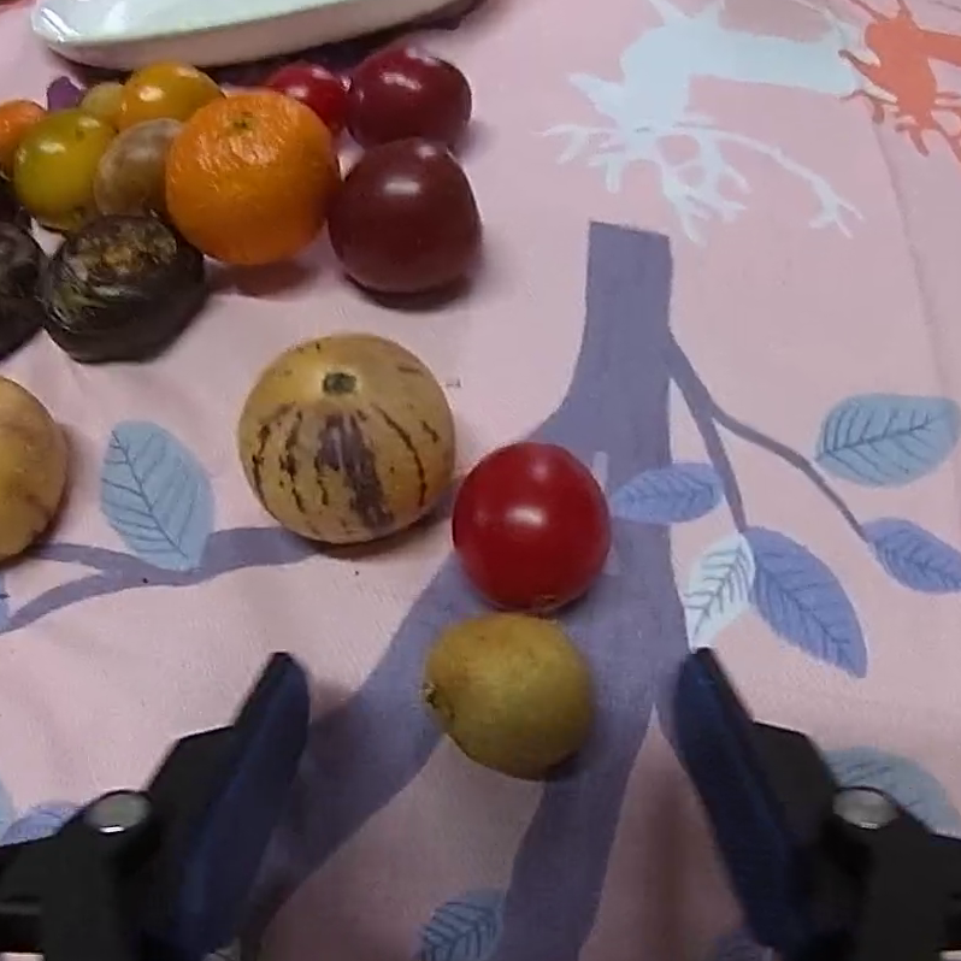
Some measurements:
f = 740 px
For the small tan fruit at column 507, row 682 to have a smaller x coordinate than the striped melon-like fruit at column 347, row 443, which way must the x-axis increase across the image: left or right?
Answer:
left
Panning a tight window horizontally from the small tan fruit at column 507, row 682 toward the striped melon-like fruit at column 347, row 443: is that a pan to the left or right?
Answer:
left
